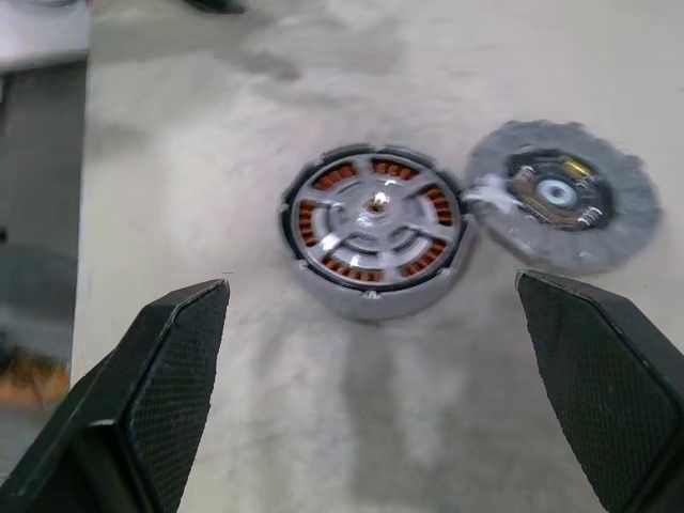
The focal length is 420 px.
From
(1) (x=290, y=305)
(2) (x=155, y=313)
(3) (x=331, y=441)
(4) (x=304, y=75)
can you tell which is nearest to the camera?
(2) (x=155, y=313)

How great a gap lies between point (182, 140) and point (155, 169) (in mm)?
29

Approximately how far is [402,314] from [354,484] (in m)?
0.075

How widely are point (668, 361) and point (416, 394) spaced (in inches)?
4.98

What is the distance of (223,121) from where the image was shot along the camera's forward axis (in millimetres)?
288

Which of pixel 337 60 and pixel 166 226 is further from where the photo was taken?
pixel 337 60

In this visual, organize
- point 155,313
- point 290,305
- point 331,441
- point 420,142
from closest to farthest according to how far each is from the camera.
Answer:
point 155,313, point 331,441, point 290,305, point 420,142

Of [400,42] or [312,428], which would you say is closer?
[312,428]

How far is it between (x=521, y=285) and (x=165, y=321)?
0.082m

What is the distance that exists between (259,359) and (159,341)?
12.9cm

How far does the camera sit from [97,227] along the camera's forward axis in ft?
0.798

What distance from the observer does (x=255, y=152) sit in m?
0.269

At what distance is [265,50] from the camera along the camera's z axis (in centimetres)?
33.2

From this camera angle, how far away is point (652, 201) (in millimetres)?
222

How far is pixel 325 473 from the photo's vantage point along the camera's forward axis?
16.5 cm

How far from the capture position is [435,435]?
0.170 m

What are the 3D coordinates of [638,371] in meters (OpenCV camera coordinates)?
(0.045, 0.017, 0.062)

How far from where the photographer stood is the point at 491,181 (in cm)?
23.7

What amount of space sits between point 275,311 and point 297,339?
0.061ft

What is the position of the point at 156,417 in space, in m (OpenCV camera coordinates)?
(-0.028, 0.025, 0.064)

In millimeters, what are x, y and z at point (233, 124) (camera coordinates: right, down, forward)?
(-70, -89, 286)

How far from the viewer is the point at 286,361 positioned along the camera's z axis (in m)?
0.191

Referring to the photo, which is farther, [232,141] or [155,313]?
[232,141]
